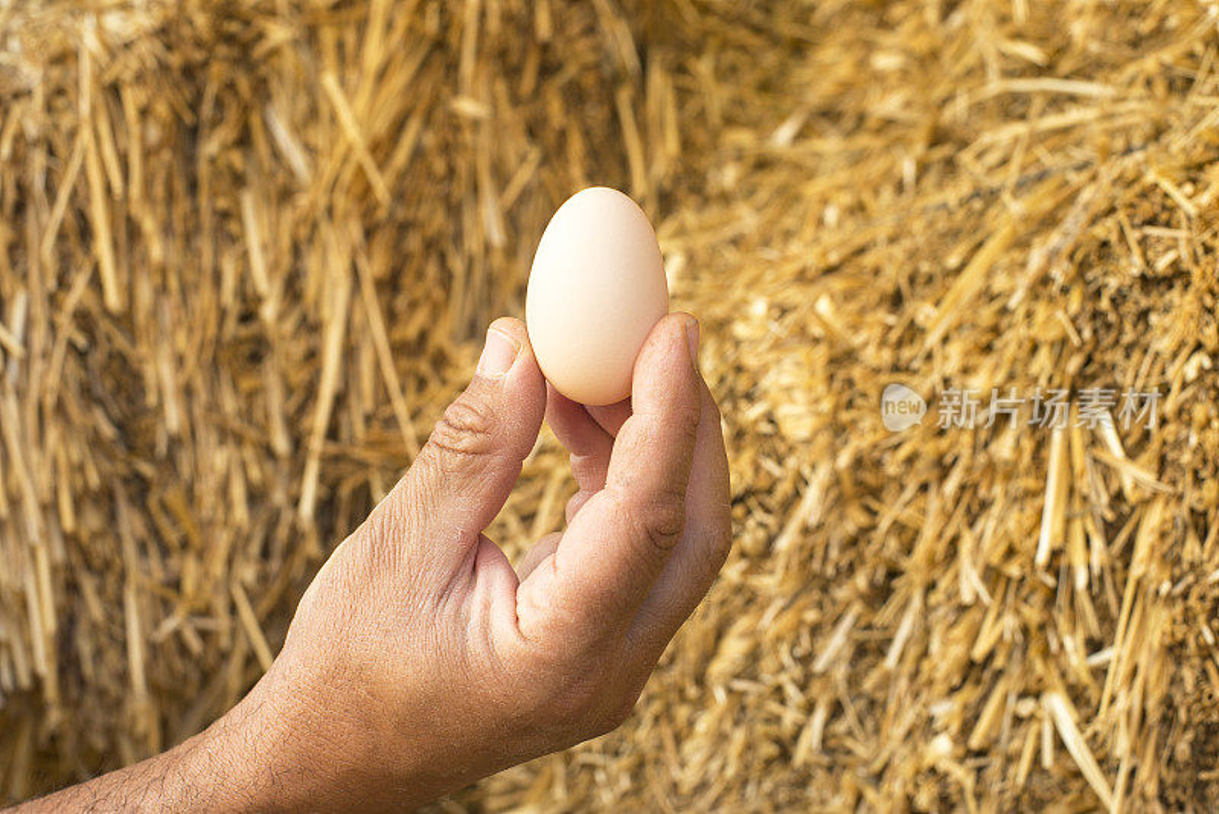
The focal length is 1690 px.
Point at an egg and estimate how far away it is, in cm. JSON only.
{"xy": [595, 294], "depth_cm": 42.6}
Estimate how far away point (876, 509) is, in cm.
55.4
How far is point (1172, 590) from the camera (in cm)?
48.8
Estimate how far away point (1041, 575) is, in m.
0.510
